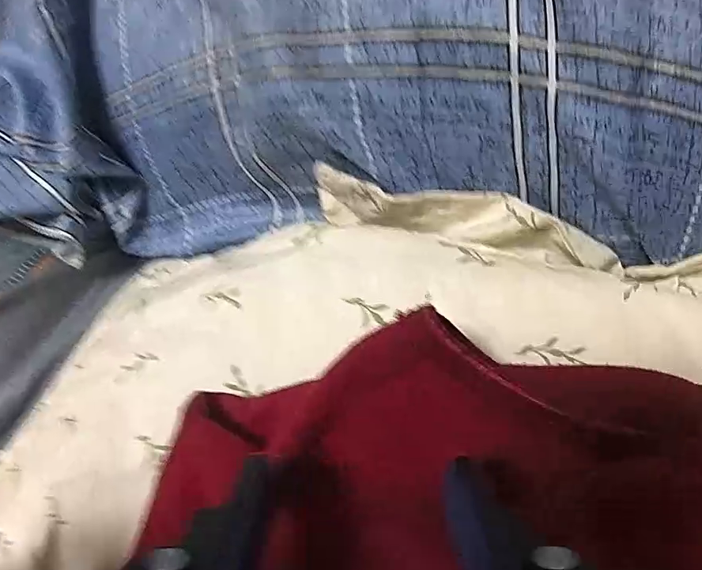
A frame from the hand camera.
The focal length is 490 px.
Question: If I'm looking through this camera, how far away is the spot at <555, 298> in cm? A rough figure will do.
Answer: 17 centimetres

Question: If I'm looking through this camera, how far away is the spot at <205, 556> in cm? A rough figure will do.
Answer: 8 centimetres

Question: If I'm looking through this camera, how far away is the spot at <100, 527> in cm? A rough figure will do.
Answer: 16 centimetres

Question: If I'm looking through this camera, how far away is the spot at <390, 262> in cm? A rough figure will do.
Answer: 20 centimetres

Question: If I'm looking through this camera, how far away is the spot at <2, 148> in cm? A rough figure will do.
Answer: 26 centimetres

Question: If I'm looking through this camera, how far away is the spot at <322, 502> in cm? A rough figure will do.
Answer: 12 centimetres

Question: Based on this photo, what's the distance between the spot at <537, 390> and the spot at <100, 527> in cm? A rough figure will do.
Answer: 17 centimetres

Question: distance from the spot at <390, 262> to the spot at <205, 556> in cm? A rough figure will do.
Answer: 14 centimetres

